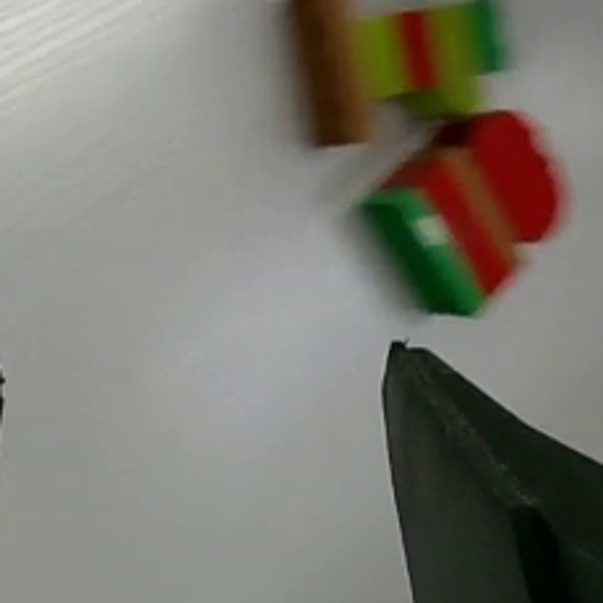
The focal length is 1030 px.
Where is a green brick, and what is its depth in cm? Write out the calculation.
Pixel: (413, 233)
Endpoints: (382, 188), (466, 314)
Size in pixels = sqrt((466 - 382)**2 + (314 - 188)**2) = 151 px
Physical size ~ 6.4 cm
Depth = focal length * physical size / size in pixels = 1030 * 6.4 / 151 = 43.7 cm
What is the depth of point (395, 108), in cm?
44.7
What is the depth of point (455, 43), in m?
0.424
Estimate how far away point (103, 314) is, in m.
0.384
